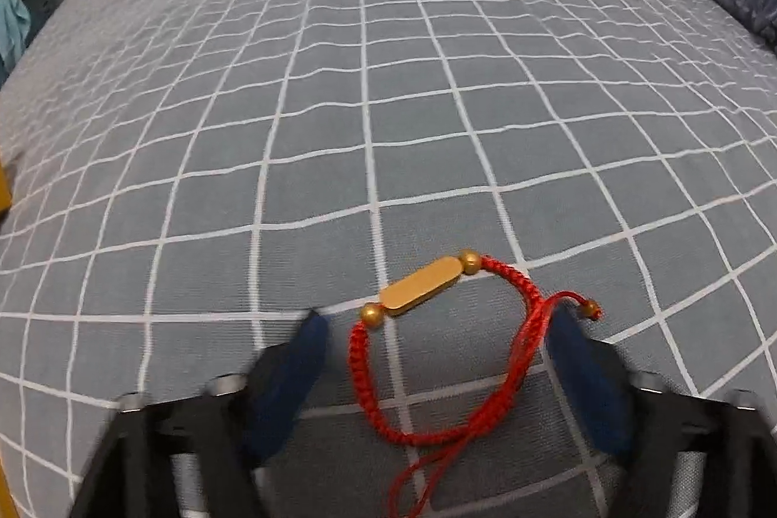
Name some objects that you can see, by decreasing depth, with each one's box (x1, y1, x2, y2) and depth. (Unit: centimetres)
- yellow object: [459, 249, 482, 275]; 11.9 cm
- yellow object: [579, 299, 602, 320]; 11.2 cm
- yellow object: [379, 256, 463, 316]; 11.1 cm
- yellow object: [359, 302, 385, 330]; 10.7 cm

